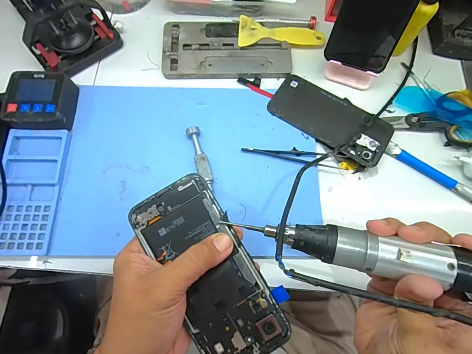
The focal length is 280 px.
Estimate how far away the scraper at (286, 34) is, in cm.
40.9
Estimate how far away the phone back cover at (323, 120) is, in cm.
37.3
